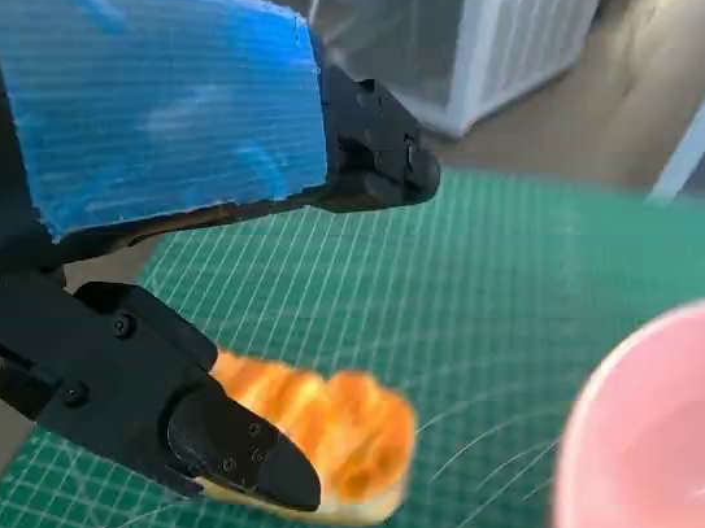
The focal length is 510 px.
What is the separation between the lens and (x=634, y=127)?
60.87 inches

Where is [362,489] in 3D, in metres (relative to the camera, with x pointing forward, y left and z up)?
(0.198, -0.004, -0.089)

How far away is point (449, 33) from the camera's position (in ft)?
4.400

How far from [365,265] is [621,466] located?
178mm

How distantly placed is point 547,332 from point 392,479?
13.5 centimetres

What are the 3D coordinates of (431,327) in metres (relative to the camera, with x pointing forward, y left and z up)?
(0.289, -0.044, -0.036)

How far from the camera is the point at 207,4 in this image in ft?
0.209

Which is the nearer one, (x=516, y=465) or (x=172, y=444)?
(x=172, y=444)

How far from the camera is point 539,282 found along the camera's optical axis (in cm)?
31.2

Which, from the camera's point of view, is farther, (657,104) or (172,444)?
(657,104)

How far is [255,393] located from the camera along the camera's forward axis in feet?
0.699

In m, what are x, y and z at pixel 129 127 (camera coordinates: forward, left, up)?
(0.058, 0.026, 0.016)

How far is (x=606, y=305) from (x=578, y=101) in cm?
155.2

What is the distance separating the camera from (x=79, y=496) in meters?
0.223

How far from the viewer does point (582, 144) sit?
4.885ft

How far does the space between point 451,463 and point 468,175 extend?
0.217m

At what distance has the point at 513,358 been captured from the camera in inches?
10.85

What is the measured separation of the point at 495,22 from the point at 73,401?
4.717 ft

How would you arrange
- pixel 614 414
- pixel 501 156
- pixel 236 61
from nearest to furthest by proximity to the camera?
pixel 236 61 < pixel 614 414 < pixel 501 156

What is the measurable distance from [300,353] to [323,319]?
0.026 meters

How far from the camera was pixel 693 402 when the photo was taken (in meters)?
0.197

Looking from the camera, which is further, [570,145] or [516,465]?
[570,145]

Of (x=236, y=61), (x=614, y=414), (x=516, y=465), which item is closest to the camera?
(x=236, y=61)
